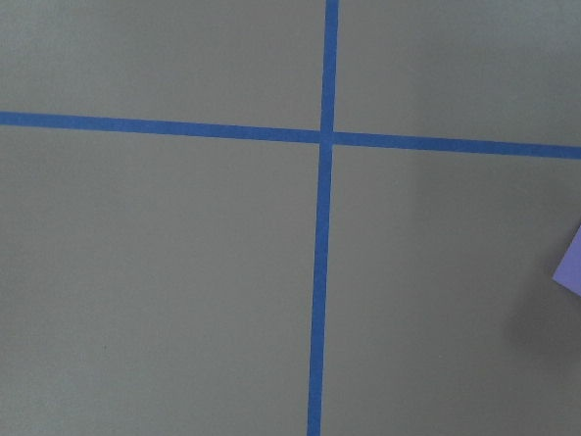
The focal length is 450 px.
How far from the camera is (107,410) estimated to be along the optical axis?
335 millimetres

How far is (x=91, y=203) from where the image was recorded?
1.108 feet

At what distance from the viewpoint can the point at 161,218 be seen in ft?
1.114

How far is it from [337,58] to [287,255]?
15.6cm

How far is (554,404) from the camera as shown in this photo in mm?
347

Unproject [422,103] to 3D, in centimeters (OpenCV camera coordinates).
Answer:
(10.2, -8.9, 34.9)

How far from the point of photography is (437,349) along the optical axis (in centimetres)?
34.5

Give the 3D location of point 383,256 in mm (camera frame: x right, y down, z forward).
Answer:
(71, 29, 345)

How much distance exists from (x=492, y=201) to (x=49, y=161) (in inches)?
13.20

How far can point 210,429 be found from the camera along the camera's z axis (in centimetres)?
33.7

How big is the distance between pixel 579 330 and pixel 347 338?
18.2 centimetres

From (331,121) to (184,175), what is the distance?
0.388ft

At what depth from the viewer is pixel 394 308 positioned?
0.345 m

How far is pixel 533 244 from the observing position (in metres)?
0.350

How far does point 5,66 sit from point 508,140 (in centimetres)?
38.5

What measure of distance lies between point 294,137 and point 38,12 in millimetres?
213

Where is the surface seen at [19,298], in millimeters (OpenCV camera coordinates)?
(-198, 59, 334)

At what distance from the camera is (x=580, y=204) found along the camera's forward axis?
35.2 cm
